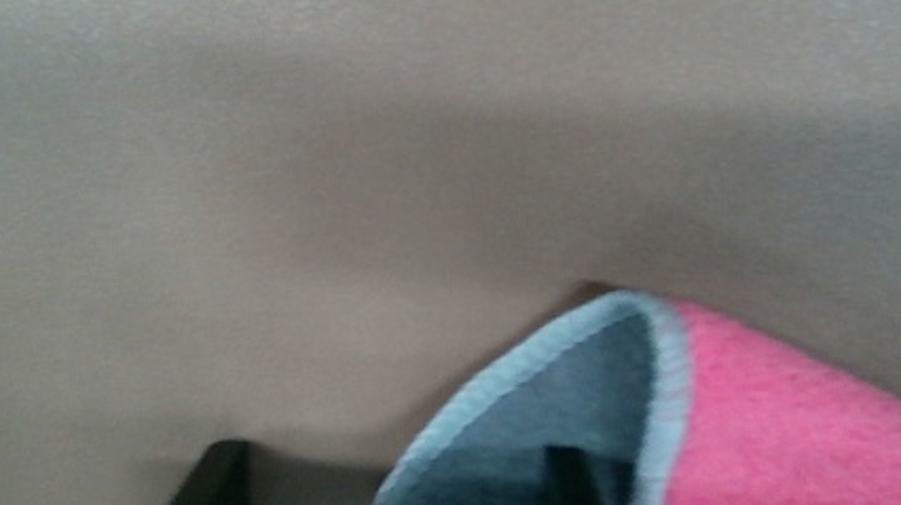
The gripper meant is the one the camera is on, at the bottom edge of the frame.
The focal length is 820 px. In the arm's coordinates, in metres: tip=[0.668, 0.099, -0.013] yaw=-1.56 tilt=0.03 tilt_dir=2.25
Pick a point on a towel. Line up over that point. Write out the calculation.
Towel: pixel (828, 470)
Spot straight below the gripper: (397, 488)
Gap right in the picture ≈ 0.074 m
Gap up in the picture ≈ 0.015 m
Picture right, in the arm's axes = (cos(yaw), sin(yaw)) = (cos(-1.56), sin(-1.56)) = (0.011, -1.000)
Picture up, in the arm's axes = (-sin(yaw), cos(yaw)) = (1.000, 0.011)
Move = gap right * picture right + gap up * picture up = 0.074 * (0.011, -1.000) + 0.015 * (1.000, 0.011) = (0.016, -0.074) m
Target = tip + move = (0.668, 0.099) + (0.016, -0.074) = (0.684, 0.025) m
Distance to move = sqrt(0.016^2 + (-0.074)^2) = 0.076 m
Lined up before moving (within 0.02 m)? 0.076 >= 0.02, so no
